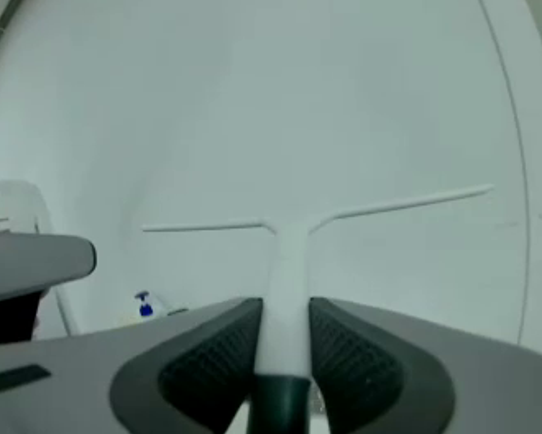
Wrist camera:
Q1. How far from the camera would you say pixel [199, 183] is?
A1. ~508mm.

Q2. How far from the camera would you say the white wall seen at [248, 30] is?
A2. ~401mm.

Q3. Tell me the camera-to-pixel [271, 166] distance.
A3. ~439mm.

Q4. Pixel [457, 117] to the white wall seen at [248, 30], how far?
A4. ~415mm.

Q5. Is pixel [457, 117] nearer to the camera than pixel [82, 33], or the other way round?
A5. Pixel [457, 117].

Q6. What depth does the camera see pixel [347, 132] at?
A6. ~376mm.

